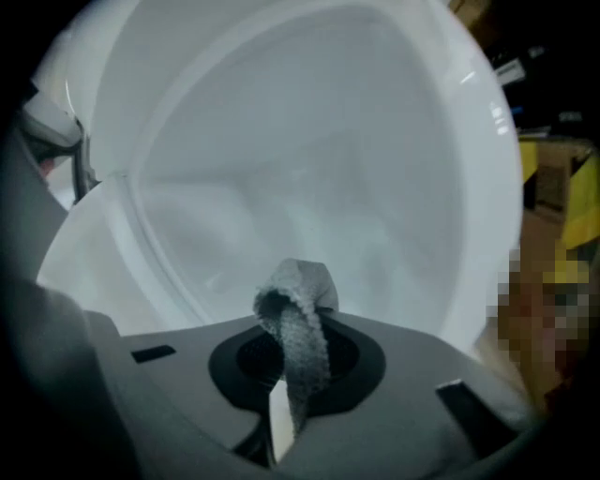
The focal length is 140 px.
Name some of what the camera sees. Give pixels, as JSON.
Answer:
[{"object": "grey cloth", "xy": [305, 289]}]

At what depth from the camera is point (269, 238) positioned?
21.9cm

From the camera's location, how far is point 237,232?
0.22 meters

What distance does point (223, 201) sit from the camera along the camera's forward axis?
0.696 feet

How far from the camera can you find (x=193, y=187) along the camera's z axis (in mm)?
206

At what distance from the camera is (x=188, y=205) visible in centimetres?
21.1

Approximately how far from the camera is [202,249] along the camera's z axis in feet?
0.75

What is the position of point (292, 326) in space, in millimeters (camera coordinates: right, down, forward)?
(-5, 50, 73)

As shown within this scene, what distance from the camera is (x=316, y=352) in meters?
0.07

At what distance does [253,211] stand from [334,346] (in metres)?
0.20

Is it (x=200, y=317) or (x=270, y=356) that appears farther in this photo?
(x=200, y=317)

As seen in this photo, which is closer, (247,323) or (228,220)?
(247,323)

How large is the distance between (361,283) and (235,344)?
204mm

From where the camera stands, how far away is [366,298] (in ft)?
0.69

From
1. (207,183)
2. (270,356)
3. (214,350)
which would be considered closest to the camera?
(214,350)

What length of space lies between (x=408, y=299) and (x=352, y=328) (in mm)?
207

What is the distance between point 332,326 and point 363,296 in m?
0.17

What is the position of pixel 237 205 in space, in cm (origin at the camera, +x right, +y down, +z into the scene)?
(-10.1, -5.3, 21.3)
